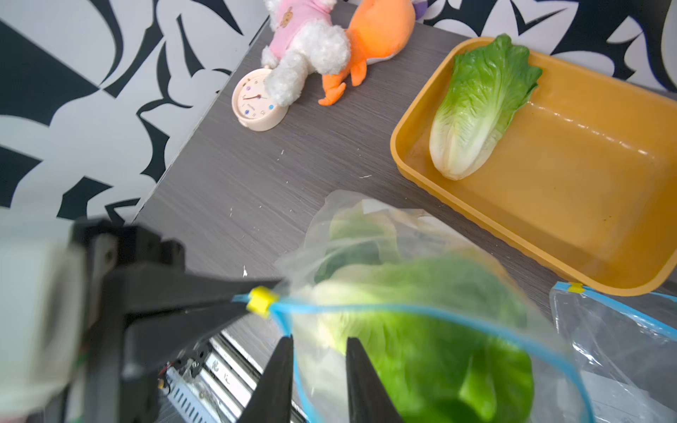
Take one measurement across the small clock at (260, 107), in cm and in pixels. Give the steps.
True size: about 13.2 cm
Edges: (245, 76), (270, 128)
Apparent size = sqrt((270 - 245)^2 + (128 - 76)^2) = 58 px
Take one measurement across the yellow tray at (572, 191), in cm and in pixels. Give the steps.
True size: about 24.7 cm
Edges: (516, 247), (584, 68)
Apparent size = sqrt((584 - 516)^2 + (247 - 68)^2) = 191 px
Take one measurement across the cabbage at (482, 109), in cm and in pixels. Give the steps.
True size: about 9.8 cm
Edges: (449, 86), (508, 127)
Apparent size = sqrt((508 - 449)^2 + (127 - 86)^2) = 72 px
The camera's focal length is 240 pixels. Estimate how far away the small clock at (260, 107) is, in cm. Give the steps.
Depth = focal length * true size / apparent size = 240 * 13.2 / 58 = 54.6 cm
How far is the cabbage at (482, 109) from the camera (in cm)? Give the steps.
Depth = focal length * true size / apparent size = 240 * 9.8 / 72 = 32.7 cm
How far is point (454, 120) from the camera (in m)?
0.338
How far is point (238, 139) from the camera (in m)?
0.540
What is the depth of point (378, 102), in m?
0.471
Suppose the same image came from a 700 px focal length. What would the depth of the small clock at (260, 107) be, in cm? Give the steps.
Depth = focal length * true size / apparent size = 700 * 13.2 / 58 = 159.3 cm
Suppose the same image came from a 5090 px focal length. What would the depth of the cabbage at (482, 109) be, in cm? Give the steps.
Depth = focal length * true size / apparent size = 5090 * 9.8 / 72 = 692.8 cm
